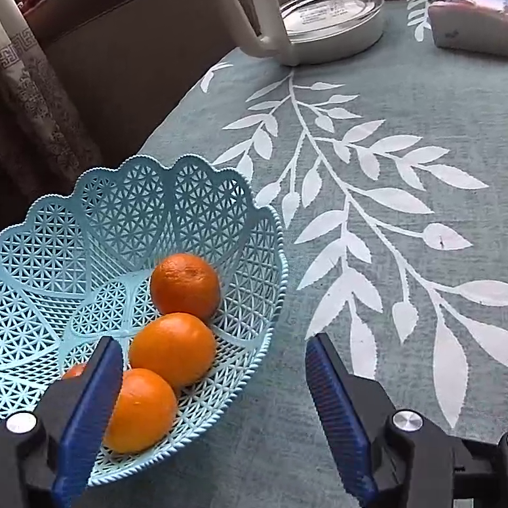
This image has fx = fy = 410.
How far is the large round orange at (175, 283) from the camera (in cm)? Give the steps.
True span ≈ 3.8 cm
Opposite edges: (150, 280), (219, 289)
Span in the image = √((219 - 150)² + (289 - 280)²) = 70 px
Depth = focal length × true span / span in the image = 410 × 3.8 / 70 = 22.3 cm
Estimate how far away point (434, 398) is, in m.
0.15
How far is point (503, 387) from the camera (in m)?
0.14
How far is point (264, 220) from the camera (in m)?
0.21
